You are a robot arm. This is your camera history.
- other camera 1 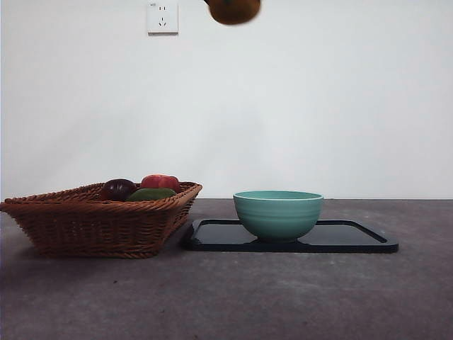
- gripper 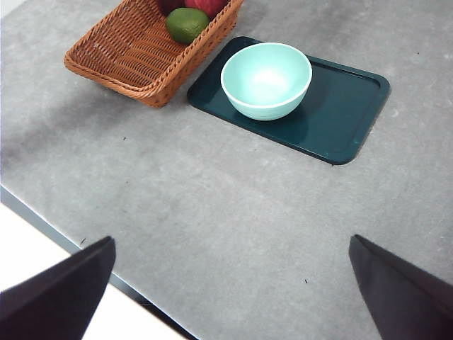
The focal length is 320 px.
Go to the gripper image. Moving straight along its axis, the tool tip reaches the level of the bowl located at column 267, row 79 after 15.2 inches.
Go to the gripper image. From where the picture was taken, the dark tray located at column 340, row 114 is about 17.4 inches away.
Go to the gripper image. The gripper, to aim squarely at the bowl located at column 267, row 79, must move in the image up.
